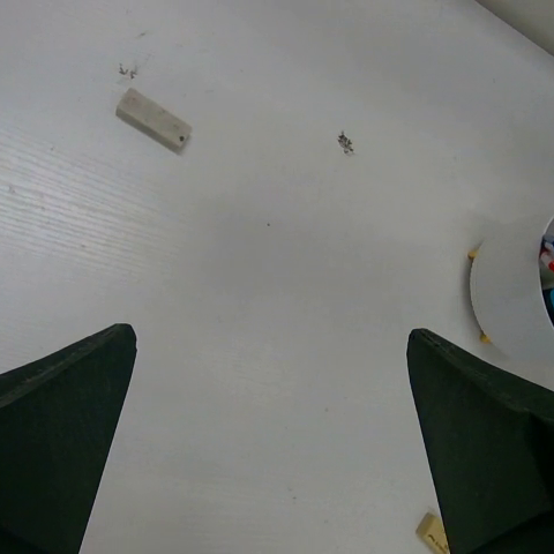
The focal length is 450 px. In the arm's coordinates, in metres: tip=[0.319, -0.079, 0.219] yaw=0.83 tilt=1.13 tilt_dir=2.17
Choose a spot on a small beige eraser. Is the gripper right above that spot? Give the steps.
Small beige eraser: pixel (429, 531)
Spot straight below the gripper: (155, 355)
Gap right in the image ≈ 0.242 m
Gap up in the image ≈ -0.147 m
Image right, in the arm's axes = (cos(yaw), sin(yaw)) = (cos(0.83), sin(0.83)) = (0.675, 0.738)
Image up, in the arm's axes = (-sin(yaw), cos(yaw)) = (-0.738, 0.675)
Move = gap right × image right + gap up × image up = 0.242 × (0.675, 0.738) + (-0.147) × (-0.738, 0.675) = (0.272, 0.079) m
New position = tip + move = (0.319, -0.079) + (0.272, 0.079) = (0.591, 0.000) m
Length of the move = √(0.272² + 0.079²) = 0.283 m
Lined up (within 0.02 m)? 0.283 ≥ 0.02, so no
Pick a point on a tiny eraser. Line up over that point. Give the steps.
Tiny eraser: pixel (136, 110)
Spot straight below the gripper: (155, 355)
Gap right in the image ≈ -0.029 m
Gap up in the image ≈ 0.181 m
Image right, in the arm's axes = (cos(yaw), sin(yaw)) = (cos(0.83), sin(0.83)) = (0.675, 0.738)
Image up, in the arm's axes = (-sin(yaw), cos(yaw)) = (-0.738, 0.675)
Move = gap right × image right + gap up × image up = -0.029 × (0.675, 0.738) + 0.181 × (-0.738, 0.675) = (-0.153, 0.101) m
New position = tip + move = (0.319, -0.079) + (-0.153, 0.101) = (0.166, 0.022) m
Length of the move = √((-0.153)² + 0.101²) = 0.183 m
Lined up before moving (within 0.02 m)? 0.183 ≥ 0.02, so no
